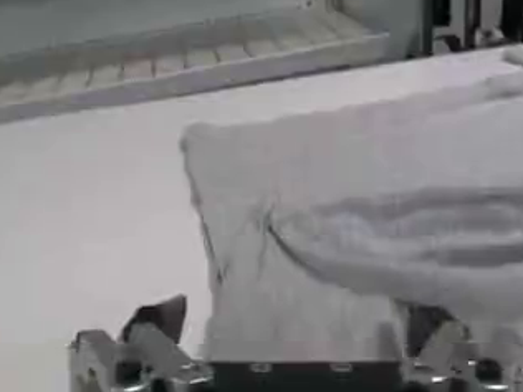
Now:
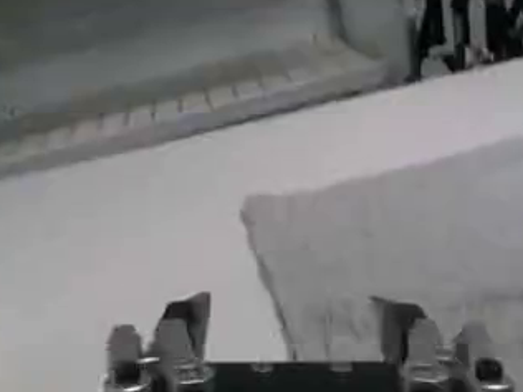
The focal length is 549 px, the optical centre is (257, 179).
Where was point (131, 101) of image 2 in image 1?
[99, 58]
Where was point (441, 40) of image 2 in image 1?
[446, 17]
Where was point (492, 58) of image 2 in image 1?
[503, 41]
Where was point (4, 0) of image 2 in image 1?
out of view
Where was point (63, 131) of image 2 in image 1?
[16, 85]
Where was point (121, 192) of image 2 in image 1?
[65, 161]
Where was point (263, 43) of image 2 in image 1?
[252, 7]
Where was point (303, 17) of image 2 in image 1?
out of view
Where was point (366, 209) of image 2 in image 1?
[391, 209]
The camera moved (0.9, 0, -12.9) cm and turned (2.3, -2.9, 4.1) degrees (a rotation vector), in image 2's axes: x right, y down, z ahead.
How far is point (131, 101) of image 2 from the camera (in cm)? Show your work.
Same point in image 1: (99, 58)
Lens distortion: small
Corrected for the turn = (99, 58) rotated by (-2.3, 2.9, -4.1) degrees = (122, 93)
Shift in x = 122 - 131 = -9 px, too small to triangulate
Depth: about 125.3 cm
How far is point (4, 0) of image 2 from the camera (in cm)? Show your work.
Same point in image 1: out of view, so can't triangulate
Depth: about 129.5 cm
